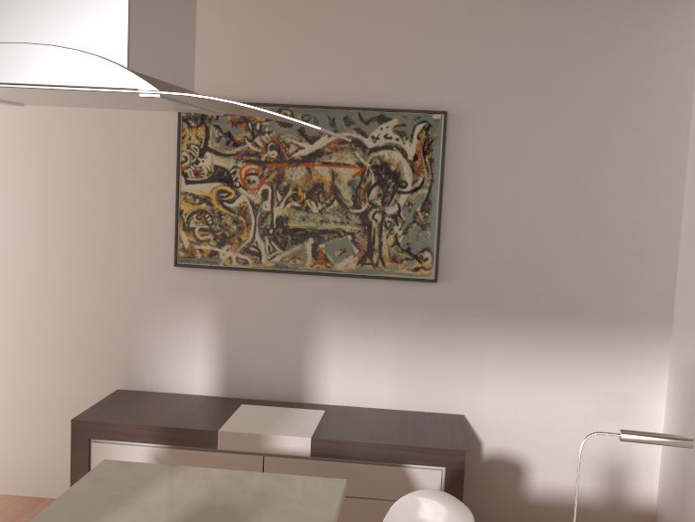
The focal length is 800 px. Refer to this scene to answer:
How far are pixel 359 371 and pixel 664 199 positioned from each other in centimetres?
164

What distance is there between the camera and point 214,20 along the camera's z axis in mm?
3793

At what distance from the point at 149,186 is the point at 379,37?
131cm

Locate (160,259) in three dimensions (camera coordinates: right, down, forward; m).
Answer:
(-0.91, -0.01, 3.95)

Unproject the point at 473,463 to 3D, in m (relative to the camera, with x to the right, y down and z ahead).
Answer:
(0.61, 0.98, 3.87)

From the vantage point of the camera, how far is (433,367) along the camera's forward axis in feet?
12.6

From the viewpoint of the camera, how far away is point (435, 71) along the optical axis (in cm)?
370

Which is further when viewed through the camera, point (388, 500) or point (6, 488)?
point (6, 488)

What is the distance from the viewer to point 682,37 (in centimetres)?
355

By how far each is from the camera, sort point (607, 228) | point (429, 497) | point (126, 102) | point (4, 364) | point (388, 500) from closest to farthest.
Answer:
1. point (126, 102)
2. point (429, 497)
3. point (388, 500)
4. point (607, 228)
5. point (4, 364)

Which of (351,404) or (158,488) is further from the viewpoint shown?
(351,404)

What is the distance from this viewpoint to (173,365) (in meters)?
3.99

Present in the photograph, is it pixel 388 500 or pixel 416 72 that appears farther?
pixel 416 72

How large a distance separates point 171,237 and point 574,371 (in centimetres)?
204

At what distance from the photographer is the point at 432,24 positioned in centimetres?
368

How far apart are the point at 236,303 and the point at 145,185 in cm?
72

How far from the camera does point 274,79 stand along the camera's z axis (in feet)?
12.4

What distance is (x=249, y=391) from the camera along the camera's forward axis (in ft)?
13.0

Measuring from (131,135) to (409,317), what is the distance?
1.60 meters

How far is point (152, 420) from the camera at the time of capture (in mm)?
3544

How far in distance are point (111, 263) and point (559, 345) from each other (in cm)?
221

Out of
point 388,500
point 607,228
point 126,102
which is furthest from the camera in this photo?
point 607,228

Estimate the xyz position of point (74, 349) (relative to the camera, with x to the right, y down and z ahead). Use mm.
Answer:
(-1360, 441, 4048)
